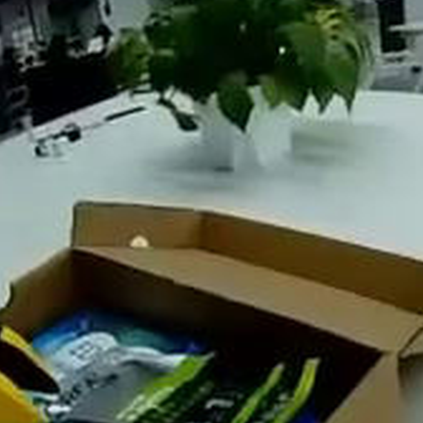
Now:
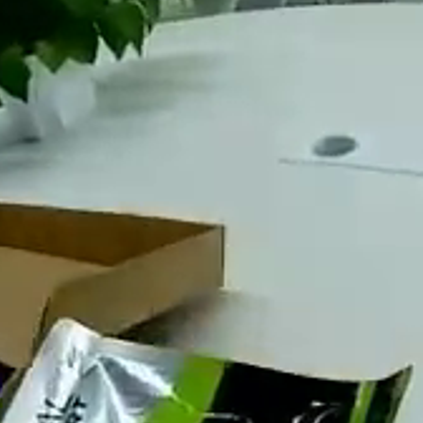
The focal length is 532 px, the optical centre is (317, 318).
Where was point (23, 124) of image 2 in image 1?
[217, 152]
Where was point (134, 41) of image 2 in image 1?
[344, 97]
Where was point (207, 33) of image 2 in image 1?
[373, 107]
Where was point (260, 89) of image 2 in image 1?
out of view
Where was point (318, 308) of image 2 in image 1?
out of view
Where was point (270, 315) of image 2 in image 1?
out of view
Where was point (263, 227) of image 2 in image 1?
out of view
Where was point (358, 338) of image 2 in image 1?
out of view
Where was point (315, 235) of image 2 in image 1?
out of view
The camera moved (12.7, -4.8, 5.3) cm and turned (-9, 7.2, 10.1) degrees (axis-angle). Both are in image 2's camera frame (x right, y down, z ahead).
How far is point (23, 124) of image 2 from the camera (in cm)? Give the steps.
In image 1: (217, 152)
Lens distortion: too large to triangulate
Depth by eye ≈ 65.7 cm
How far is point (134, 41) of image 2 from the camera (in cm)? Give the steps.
In image 1: (344, 97)
Lens distortion: too large to triangulate
Depth by eye ≈ 59.2 cm
